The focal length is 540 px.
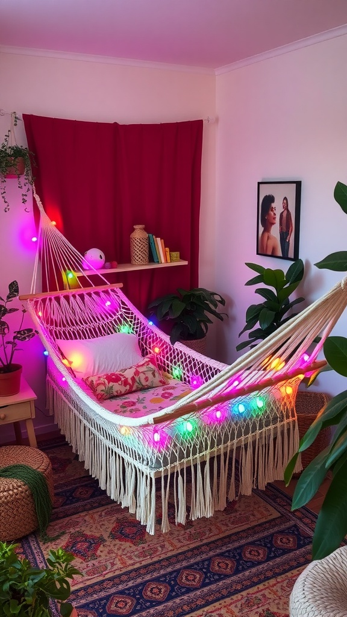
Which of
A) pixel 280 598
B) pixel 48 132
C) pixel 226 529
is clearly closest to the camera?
pixel 280 598

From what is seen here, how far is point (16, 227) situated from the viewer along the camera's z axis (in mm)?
3240

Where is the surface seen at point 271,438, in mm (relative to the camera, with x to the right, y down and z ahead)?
(449, 594, 2438)

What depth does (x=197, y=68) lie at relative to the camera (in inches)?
144

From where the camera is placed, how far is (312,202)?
3.07 metres

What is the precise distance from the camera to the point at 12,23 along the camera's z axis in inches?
101

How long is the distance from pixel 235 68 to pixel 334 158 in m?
1.13

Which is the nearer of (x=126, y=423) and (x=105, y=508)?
(x=126, y=423)

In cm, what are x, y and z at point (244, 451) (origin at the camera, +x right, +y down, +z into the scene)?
(32, 65, 245)

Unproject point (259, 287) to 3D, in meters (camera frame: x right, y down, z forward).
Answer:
(0.59, -0.15, 3.64)

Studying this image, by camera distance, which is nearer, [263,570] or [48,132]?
[263,570]

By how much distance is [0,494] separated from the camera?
7.81 ft

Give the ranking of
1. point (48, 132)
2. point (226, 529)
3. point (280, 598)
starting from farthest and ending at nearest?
point (48, 132), point (226, 529), point (280, 598)

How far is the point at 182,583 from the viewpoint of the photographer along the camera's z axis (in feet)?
7.25

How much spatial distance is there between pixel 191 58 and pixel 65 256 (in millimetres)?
1476

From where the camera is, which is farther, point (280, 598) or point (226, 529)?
point (226, 529)

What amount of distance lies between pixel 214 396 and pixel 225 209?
2.09 meters

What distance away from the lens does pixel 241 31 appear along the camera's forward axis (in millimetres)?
2773

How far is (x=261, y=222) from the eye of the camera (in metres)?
3.49

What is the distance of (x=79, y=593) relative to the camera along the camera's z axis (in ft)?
7.10

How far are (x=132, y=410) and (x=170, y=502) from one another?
1.69 feet

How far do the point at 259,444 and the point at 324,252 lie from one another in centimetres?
120

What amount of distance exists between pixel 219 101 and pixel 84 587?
3.15 m
